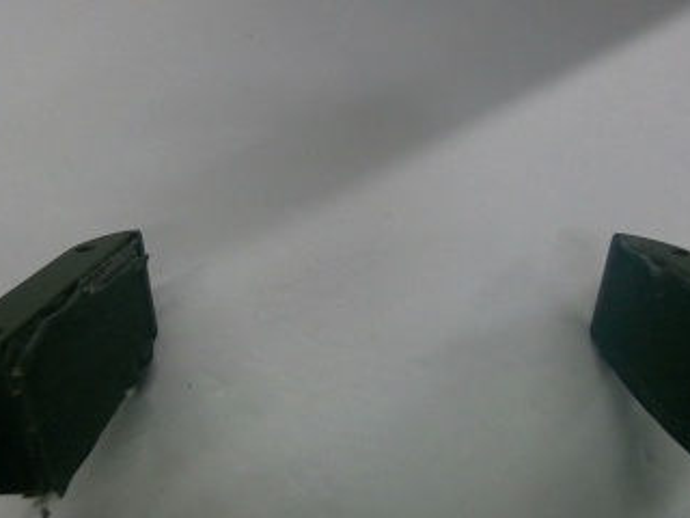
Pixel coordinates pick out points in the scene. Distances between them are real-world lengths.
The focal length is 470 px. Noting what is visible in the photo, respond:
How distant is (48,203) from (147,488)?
0.07 m

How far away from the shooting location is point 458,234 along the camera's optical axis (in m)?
0.11

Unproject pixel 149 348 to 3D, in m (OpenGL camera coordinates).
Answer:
(-0.039, -0.018, -0.094)

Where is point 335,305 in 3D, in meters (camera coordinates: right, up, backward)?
(-0.002, -0.010, -0.100)

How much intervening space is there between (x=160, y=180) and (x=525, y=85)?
9.7 centimetres

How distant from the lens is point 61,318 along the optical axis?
0.06 m

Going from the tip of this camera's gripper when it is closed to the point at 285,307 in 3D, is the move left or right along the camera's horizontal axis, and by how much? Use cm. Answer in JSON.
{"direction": "left", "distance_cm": 2.3}

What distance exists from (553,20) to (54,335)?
0.14 meters

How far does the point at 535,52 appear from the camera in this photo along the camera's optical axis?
128mm

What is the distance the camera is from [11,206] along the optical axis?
108 millimetres

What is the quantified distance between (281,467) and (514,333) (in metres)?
0.06

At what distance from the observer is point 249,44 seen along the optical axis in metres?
0.13

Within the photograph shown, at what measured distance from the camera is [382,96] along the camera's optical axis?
0.399 feet

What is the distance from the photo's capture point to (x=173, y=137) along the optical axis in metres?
0.12

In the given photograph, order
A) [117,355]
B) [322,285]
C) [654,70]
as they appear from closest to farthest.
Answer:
[117,355] < [322,285] < [654,70]

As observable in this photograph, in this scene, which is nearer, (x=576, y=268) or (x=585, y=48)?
(x=576, y=268)

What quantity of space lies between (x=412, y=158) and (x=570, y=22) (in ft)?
0.22

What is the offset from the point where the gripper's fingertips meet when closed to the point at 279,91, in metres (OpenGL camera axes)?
(-0.027, 0.046, -0.011)

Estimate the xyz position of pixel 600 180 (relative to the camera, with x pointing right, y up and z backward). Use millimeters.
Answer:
(62, 19, -112)

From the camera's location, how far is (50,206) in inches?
4.27

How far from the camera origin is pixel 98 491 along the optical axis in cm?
8.7

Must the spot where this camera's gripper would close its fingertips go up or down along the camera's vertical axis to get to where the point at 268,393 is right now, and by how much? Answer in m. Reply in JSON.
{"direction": "down", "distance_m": 0.025}

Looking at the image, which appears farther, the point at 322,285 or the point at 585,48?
the point at 585,48

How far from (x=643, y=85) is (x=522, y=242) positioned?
61 millimetres

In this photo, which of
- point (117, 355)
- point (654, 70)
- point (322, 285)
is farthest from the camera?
point (654, 70)

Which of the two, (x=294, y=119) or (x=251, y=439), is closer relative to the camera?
(x=251, y=439)

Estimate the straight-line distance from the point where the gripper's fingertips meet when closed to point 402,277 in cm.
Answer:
0.9
